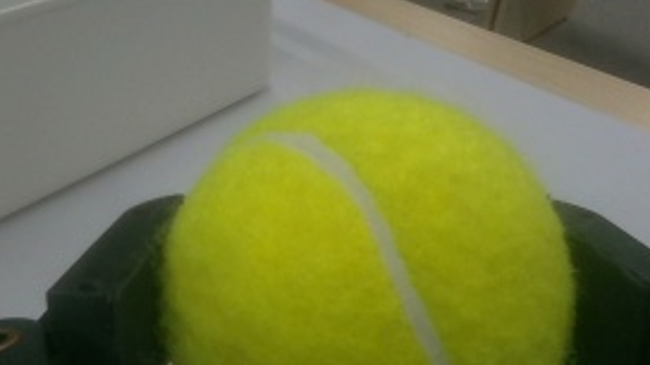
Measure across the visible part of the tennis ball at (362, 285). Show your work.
Real span ≈ 6.1 cm
Edge pixels: (166, 285), (572, 285)
Span in pixels = 572 - 166 = 406 px
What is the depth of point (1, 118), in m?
0.217
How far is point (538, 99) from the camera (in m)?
0.333
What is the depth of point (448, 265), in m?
0.066
